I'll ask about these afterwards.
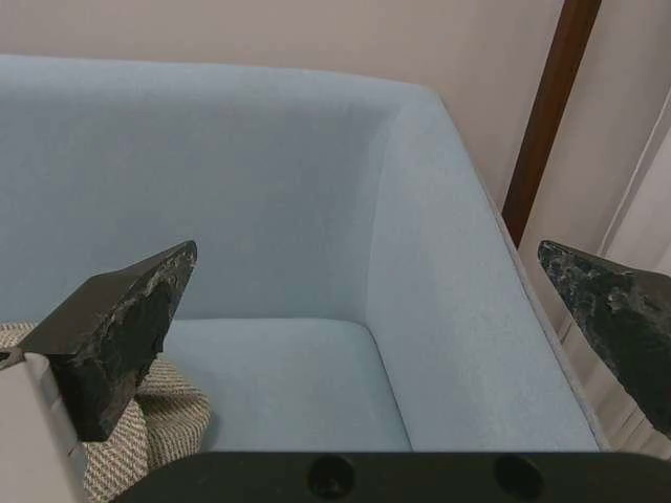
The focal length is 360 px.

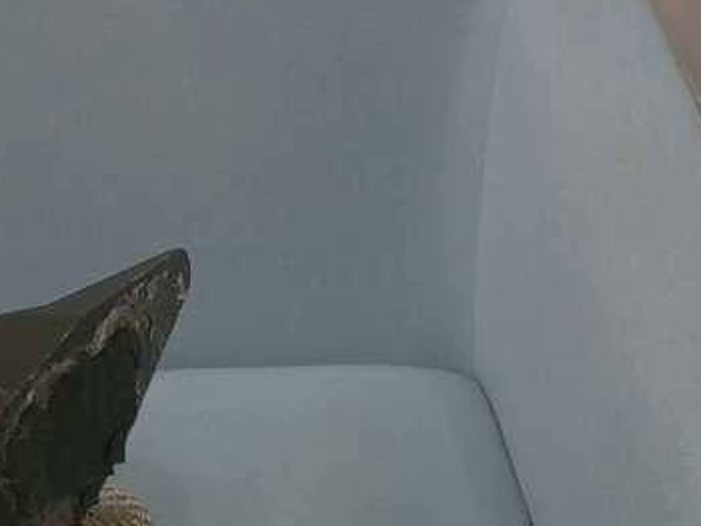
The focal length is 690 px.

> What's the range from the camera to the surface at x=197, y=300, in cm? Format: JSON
{"answer_cm": 52.6}
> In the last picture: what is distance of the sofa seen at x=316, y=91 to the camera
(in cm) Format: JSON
{"answer_cm": 45.5}
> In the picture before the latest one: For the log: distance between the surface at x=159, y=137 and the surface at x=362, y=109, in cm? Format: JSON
{"answer_cm": 24.2}
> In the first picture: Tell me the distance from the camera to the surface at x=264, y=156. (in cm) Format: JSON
{"answer_cm": 44.3}
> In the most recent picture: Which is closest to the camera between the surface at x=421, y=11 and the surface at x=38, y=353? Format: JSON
{"answer": "surface at x=38, y=353"}
